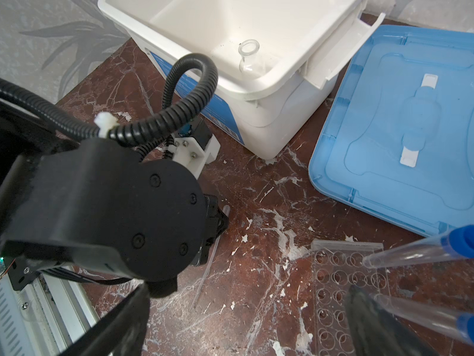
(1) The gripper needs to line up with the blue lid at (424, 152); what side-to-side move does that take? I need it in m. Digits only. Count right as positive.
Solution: 0.259
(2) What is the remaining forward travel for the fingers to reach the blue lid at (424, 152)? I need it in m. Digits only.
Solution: 0.204
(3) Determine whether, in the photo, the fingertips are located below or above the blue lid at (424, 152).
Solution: Below
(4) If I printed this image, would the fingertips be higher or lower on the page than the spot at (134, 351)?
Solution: Higher
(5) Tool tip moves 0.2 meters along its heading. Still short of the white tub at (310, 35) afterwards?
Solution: No
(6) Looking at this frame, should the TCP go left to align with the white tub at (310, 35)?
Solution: No
